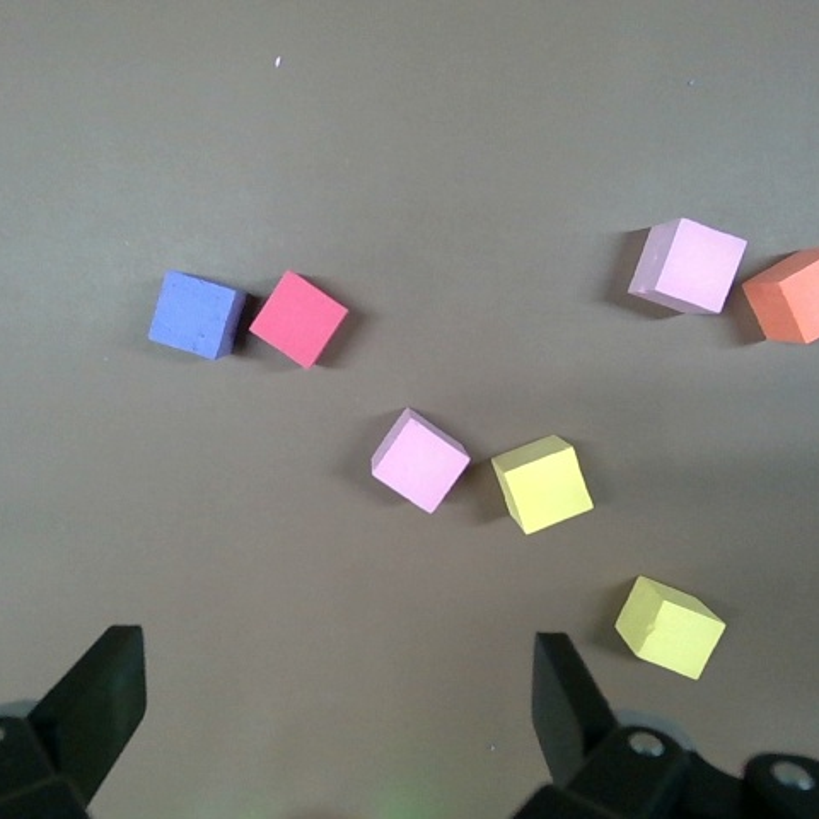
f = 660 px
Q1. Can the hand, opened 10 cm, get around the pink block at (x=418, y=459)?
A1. yes

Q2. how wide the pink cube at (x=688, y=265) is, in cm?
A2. ~7.7 cm

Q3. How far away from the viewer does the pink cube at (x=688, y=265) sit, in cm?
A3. ~54.2 cm

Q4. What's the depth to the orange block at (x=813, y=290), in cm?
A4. ~53.8 cm

